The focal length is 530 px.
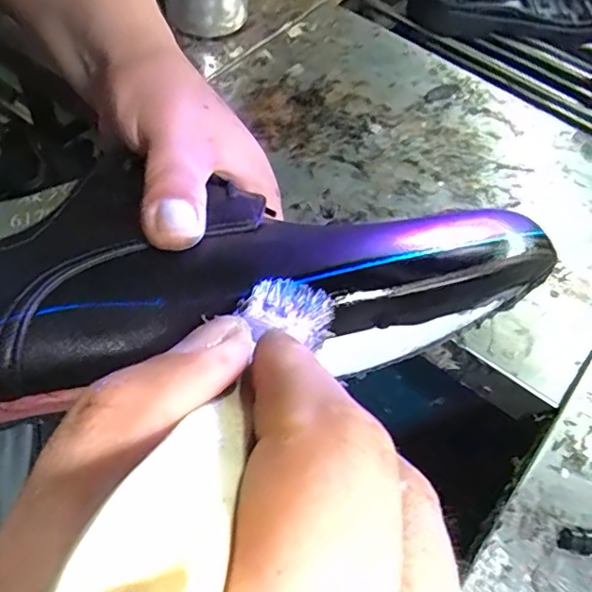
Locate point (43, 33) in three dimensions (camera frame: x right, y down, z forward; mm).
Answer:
(-136, -137, 290)

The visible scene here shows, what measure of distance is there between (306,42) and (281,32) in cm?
3.2

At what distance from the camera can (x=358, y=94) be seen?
1.873 ft

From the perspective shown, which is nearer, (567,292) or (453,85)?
(567,292)

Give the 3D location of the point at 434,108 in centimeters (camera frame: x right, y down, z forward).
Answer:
(13.1, -17.9, 56.6)

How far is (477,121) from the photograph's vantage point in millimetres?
566

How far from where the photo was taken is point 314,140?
521mm

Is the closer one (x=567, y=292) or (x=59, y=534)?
(x=59, y=534)

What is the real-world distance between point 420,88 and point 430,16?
24.4cm

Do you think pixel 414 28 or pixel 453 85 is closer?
pixel 453 85

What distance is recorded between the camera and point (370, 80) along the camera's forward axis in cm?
58.7

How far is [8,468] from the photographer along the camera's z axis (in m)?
0.32

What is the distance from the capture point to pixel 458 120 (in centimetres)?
56.4

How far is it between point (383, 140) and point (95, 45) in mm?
331

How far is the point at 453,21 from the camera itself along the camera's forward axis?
754mm

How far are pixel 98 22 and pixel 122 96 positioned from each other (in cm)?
5.5

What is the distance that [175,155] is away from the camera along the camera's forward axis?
20.4 centimetres

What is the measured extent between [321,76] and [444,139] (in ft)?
0.46

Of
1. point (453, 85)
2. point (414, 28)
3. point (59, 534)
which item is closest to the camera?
point (59, 534)

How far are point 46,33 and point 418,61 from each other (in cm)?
42.9

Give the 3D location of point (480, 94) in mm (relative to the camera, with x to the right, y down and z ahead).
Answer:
(183, -200, 596)

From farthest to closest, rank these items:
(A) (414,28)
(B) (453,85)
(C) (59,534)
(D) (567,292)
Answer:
(A) (414,28), (B) (453,85), (D) (567,292), (C) (59,534)

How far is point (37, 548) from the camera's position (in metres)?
0.07
